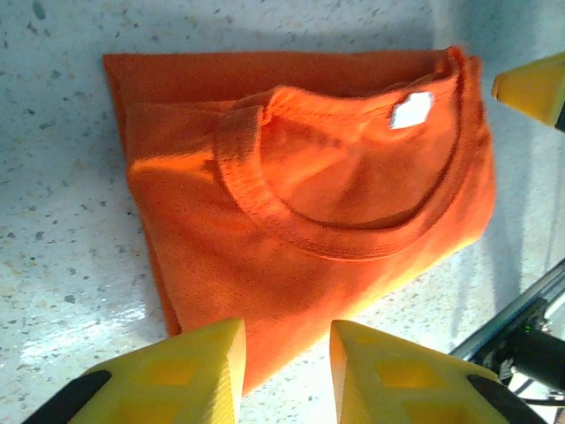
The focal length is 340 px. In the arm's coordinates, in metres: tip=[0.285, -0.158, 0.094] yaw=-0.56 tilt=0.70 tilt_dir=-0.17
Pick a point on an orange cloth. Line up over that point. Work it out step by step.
Orange cloth: at (289, 209)
Spot straight below the gripper: (208, 277)
Gap right in the picture: about 0.034 m
Gap up in the picture: about 0.023 m
Picture right, in the arm's axes = (cos(yaw), sin(yaw)) = (cos(-0.56), sin(-0.56)) = (0.847, -0.531)
Picture up, in the arm's axes = (-sin(yaw), cos(yaw)) = (0.531, 0.847)
Move = gap right * picture right + gap up * picture up = 0.034 * (0.847, -0.531) + 0.023 * (0.531, 0.847) = (0.041, 0.001) m
Goal = tip + move = (0.285, -0.158) + (0.041, 0.001) = (0.326, -0.157) m
Length of the move = sqrt(0.041^2 + 0.001^2) = 0.041 m
Lined up already (within 0.02 m)? 0.041 >= 0.02, so no
